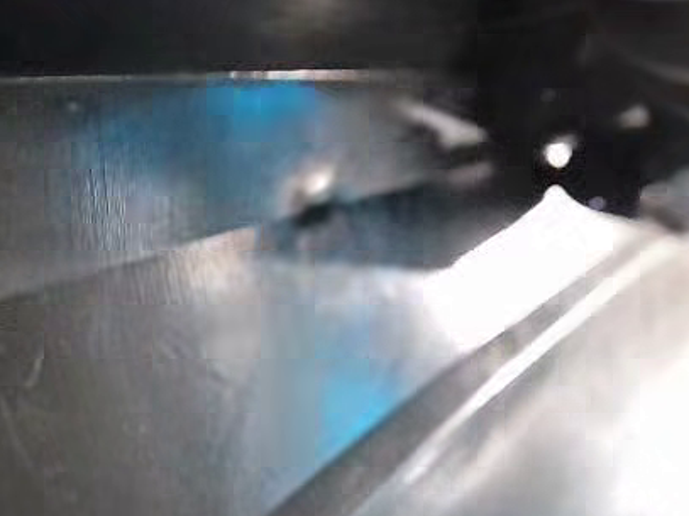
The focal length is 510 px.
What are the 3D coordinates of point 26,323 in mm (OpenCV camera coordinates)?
(-39, 8, 67)

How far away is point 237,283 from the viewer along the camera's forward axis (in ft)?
0.270

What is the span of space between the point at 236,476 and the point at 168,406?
0.015 m

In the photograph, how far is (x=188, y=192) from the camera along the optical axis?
0.079 metres

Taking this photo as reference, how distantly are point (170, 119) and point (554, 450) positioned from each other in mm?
103

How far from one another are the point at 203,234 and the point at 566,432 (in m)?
0.092

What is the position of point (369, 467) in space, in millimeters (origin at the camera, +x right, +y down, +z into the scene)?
(5, 36, 88)

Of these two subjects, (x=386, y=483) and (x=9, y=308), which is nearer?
(x=9, y=308)

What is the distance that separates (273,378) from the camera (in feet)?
0.274

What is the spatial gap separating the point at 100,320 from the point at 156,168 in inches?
0.89

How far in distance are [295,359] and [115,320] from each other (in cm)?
2.8

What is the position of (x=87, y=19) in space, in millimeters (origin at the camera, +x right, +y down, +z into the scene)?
(-30, -28, 63)

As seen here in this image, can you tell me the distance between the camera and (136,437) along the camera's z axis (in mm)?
72

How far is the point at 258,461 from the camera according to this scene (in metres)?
0.080

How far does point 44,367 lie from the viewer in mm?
67

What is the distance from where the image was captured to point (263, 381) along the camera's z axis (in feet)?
0.271

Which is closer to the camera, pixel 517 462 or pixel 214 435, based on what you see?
pixel 214 435

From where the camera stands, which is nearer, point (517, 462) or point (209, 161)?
point (209, 161)

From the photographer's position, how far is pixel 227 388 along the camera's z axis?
7.9 cm

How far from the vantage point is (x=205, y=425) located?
0.252 feet
